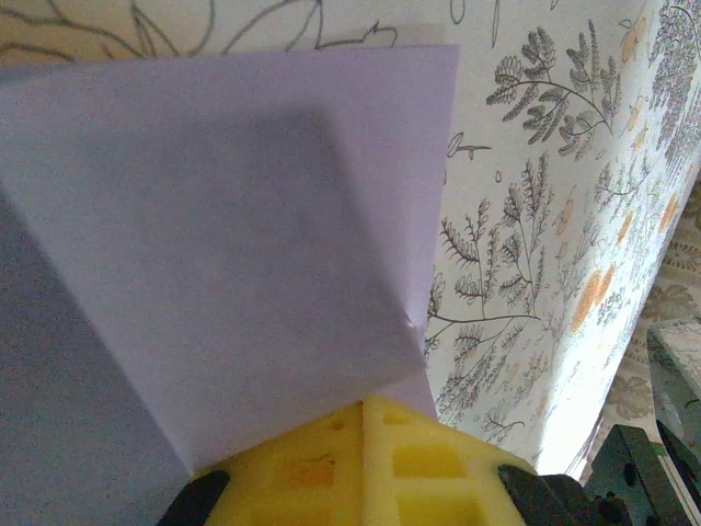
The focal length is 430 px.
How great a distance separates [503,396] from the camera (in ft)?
0.60

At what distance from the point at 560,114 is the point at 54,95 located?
0.414 feet

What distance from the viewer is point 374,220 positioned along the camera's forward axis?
0.240 ft

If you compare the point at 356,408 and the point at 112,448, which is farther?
the point at 356,408

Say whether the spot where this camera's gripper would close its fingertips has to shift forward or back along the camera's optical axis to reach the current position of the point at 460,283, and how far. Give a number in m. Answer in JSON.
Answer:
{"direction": "forward", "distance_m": 0.019}

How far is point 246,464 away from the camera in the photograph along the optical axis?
66 mm

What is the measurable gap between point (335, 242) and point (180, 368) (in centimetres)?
2.9

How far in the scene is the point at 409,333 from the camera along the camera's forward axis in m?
0.09

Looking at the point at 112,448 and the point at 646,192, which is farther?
the point at 646,192

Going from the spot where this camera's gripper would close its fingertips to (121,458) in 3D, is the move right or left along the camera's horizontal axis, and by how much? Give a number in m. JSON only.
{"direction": "left", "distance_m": 0.032}

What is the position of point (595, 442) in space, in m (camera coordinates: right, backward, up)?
(0.366, -0.641, -0.271)

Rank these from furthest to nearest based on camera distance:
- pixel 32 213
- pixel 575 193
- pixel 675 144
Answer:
pixel 675 144 → pixel 575 193 → pixel 32 213

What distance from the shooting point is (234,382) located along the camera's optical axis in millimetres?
63

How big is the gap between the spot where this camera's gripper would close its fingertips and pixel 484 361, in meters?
0.07

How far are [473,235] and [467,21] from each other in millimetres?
49

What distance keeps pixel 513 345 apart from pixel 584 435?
0.44m

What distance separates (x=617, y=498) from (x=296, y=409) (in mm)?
114

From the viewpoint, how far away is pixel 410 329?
0.09 m

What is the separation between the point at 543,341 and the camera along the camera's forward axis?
0.665ft

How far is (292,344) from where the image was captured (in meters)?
0.07

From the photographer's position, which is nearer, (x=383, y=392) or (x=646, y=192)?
(x=383, y=392)

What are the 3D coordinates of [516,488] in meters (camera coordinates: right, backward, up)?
(0.022, -0.057, -0.030)

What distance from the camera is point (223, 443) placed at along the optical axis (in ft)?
0.22

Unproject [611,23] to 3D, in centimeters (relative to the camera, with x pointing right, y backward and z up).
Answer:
(7.9, -13.0, 7.4)

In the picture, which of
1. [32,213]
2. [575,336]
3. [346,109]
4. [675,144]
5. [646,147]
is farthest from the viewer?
[675,144]

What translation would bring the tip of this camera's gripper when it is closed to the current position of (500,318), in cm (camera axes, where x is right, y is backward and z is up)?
(4.8, -5.1, 1.6)
